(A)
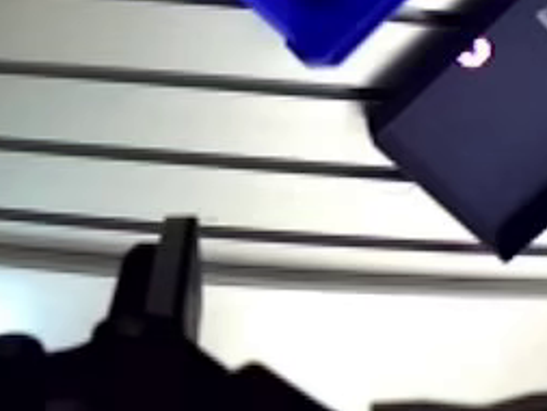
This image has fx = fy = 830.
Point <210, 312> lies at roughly 53 centimeters from the camera.
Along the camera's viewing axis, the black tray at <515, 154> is 49 centimeters out.
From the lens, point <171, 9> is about 45 centimeters away.
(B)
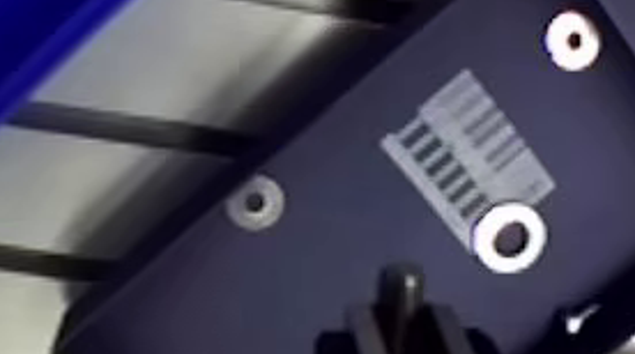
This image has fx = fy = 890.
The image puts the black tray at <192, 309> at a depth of 28 centimeters.
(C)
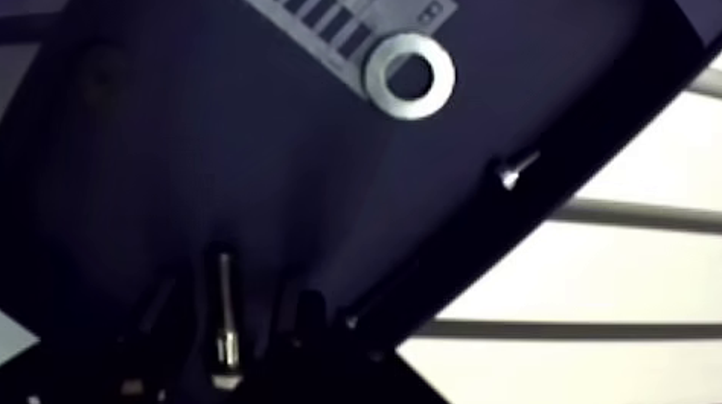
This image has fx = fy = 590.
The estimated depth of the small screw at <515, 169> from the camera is 16 centimeters.
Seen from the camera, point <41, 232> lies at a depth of 17 centimeters.
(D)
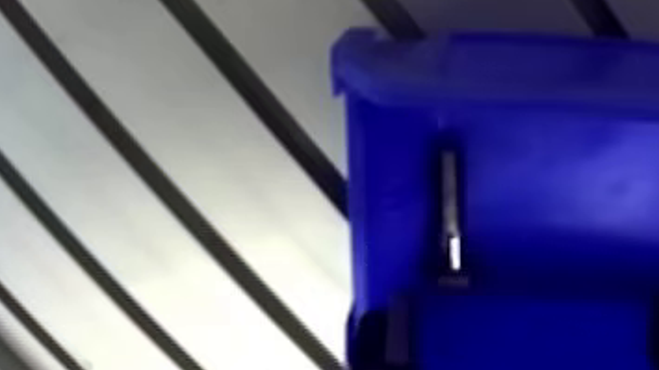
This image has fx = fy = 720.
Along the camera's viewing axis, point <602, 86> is 15 centimeters out.
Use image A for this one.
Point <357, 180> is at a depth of 51 centimeters.
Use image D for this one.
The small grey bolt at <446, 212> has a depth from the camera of 22 centimeters.
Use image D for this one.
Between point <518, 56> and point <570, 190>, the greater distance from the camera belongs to point <570, 190>.
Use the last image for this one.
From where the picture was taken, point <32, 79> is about 24 centimeters away.
